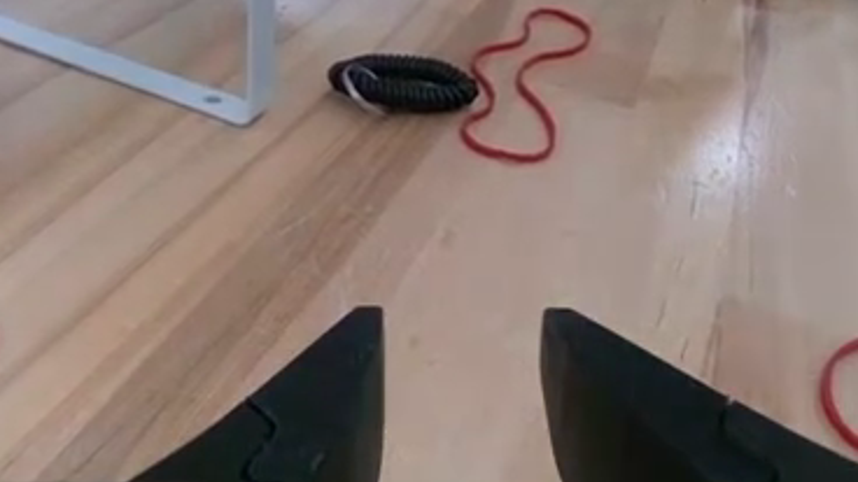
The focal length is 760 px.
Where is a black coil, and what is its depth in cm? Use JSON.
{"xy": [404, 82], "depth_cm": 30.3}
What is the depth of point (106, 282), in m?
0.213
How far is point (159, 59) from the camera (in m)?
0.313
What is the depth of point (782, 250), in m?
0.263
